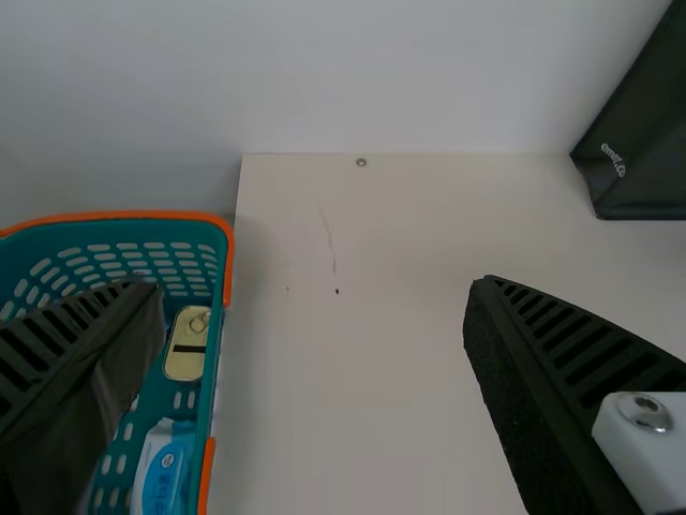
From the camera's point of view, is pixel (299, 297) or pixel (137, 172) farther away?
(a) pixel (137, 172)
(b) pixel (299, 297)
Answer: a
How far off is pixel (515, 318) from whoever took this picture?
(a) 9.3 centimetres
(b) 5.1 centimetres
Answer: a
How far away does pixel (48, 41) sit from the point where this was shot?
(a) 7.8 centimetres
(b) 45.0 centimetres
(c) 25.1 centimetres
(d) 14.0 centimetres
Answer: b
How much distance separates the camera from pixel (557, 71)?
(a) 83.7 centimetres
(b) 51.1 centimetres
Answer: b
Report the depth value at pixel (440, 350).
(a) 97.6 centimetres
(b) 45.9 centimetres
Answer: b
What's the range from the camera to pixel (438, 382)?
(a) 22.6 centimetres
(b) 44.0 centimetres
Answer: b
